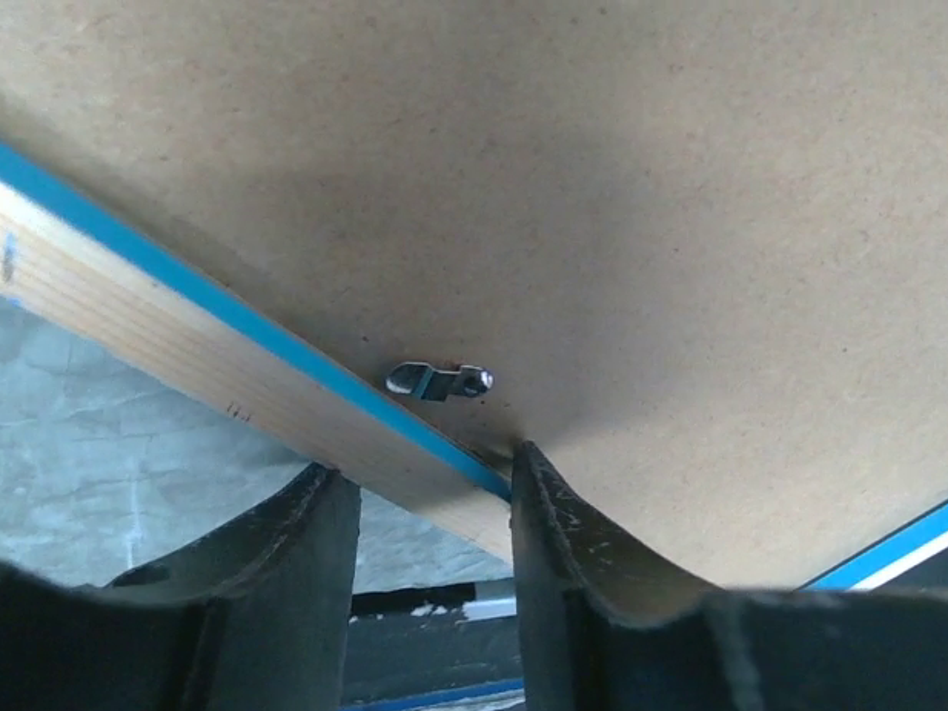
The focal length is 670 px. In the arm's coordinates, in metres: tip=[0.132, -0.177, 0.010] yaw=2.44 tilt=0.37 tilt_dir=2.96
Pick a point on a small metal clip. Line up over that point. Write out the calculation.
Small metal clip: pixel (415, 380)
Going straight down, the gripper lands at: (438, 450)
Offset right in the image ≈ -0.004 m
Offset up in the image ≈ 0.024 m
Image right, in the arm's axes = (cos(yaw), sin(yaw)) = (cos(2.44), sin(2.44)) = (-0.764, 0.645)
Image up, in the arm's axes = (-sin(yaw), cos(yaw)) = (-0.645, -0.764)
Move = offset right × image right + offset up × image up = -0.004 × (-0.764, 0.645) + 0.024 × (-0.645, -0.764) = (-0.012, -0.021) m
Target = tip + move = (0.132, -0.177) + (-0.012, -0.021) = (0.120, -0.198) m
Distance to move = √((-0.012)² + (-0.021)²) = 0.024 m
Lined up before the move (within 0.02 m)? 0.024 ≥ 0.02, so no
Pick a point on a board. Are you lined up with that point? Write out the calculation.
Board: pixel (741, 215)
Going straight down, the gripper lands at: (438, 450)
Offset right in the image ≈ 0.060 m
Offset up in the image ≈ 0.051 m
Image right, in the arm's axes = (cos(yaw), sin(yaw)) = (cos(2.44), sin(2.44)) = (-0.764, 0.645)
Image up, in the arm's axes = (-sin(yaw), cos(yaw)) = (-0.645, -0.764)
Move = offset right × image right + offset up × image up = 0.060 × (-0.764, 0.645) + 0.051 × (-0.645, -0.764) = (-0.079, 0.000) m
Target = tip + move = (0.132, -0.177) + (-0.079, 0.000) = (0.053, -0.177) m
Distance to move = √((-0.079)² + 0.000²) = 0.079 m
Lined up (within 0.02 m)? 0.079 ≥ 0.02, so no
